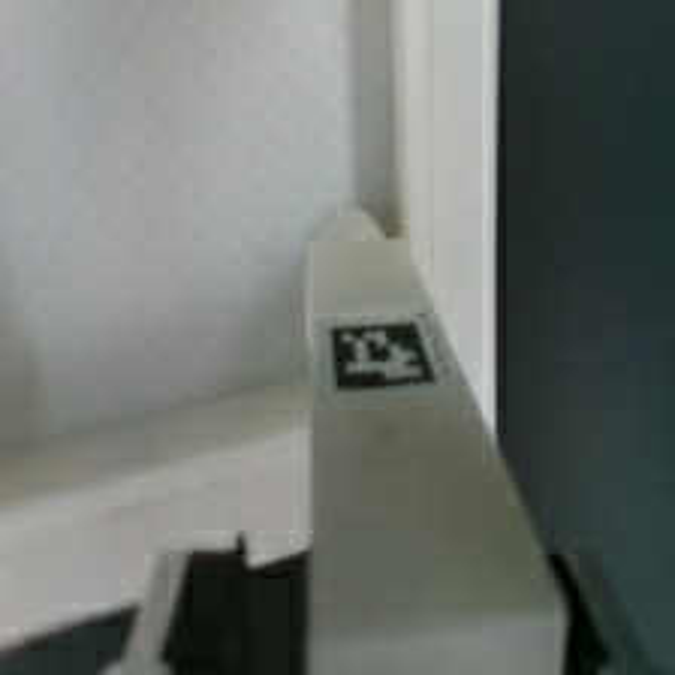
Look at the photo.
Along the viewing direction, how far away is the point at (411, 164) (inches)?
5.8 inches
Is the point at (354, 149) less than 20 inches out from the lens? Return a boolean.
true
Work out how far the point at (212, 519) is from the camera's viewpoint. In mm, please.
165 millimeters
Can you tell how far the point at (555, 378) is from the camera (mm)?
198 millimeters
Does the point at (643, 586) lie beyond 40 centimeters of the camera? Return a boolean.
false
